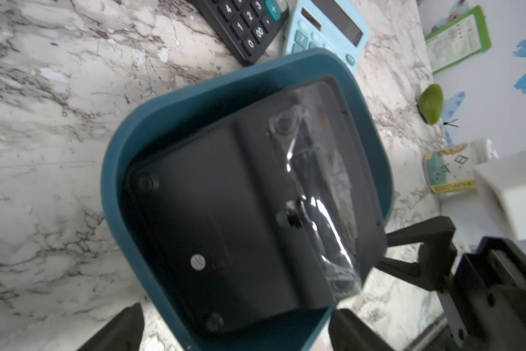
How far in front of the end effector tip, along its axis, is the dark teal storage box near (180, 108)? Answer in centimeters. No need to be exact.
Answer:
About 6 cm
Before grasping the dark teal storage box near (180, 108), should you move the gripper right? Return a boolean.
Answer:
False
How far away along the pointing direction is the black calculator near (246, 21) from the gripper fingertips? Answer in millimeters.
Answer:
About 201 mm
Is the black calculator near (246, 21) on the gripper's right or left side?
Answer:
Right
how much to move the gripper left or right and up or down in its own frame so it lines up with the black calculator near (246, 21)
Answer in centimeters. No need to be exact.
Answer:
Right 1 cm, then up 14 cm
